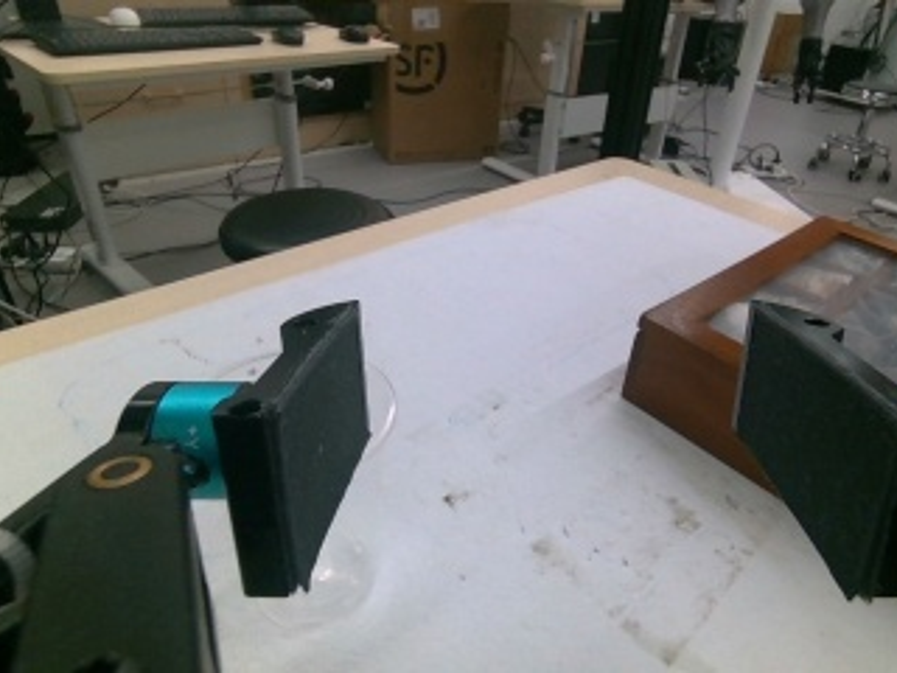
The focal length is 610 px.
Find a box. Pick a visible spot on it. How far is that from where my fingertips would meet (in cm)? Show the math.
Where the fingertips would meet: pixel (553, 346), depth ≈ 11.2 cm
Box: pixel (438, 82), depth ≈ 251.2 cm
Forward = object depth - fingertip depth = 251.2 - 11.2 = 240.0 cm
Right of the fingertips ≈ -26.1 cm
Down from the fingertips ≈ -105.1 cm
Straight-line distance = √(forward² + right² + down²) = √(240.0² + (-26.1)² + (-105.1)²) = 263.3 cm
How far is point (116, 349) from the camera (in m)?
0.38
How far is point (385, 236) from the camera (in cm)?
54.6
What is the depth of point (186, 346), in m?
0.39
